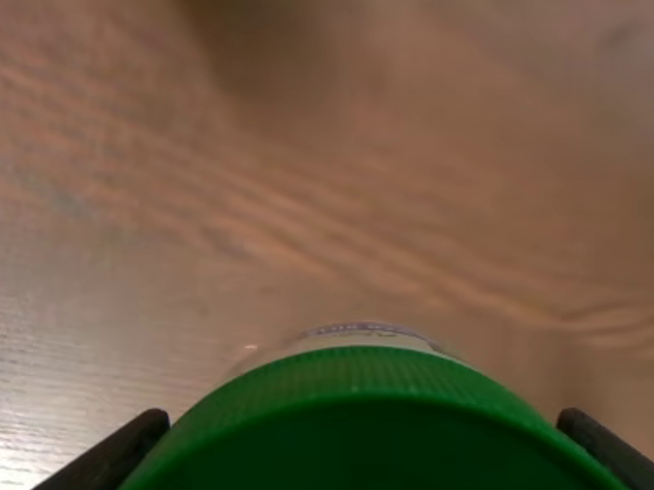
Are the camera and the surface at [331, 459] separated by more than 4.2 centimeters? yes
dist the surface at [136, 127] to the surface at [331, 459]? 26.6 centimeters
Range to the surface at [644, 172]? 51.2 centimeters
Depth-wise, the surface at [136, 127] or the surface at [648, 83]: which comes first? the surface at [136, 127]
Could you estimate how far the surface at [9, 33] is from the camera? 26.8 centimeters
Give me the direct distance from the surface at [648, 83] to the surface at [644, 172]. 8.5 centimeters
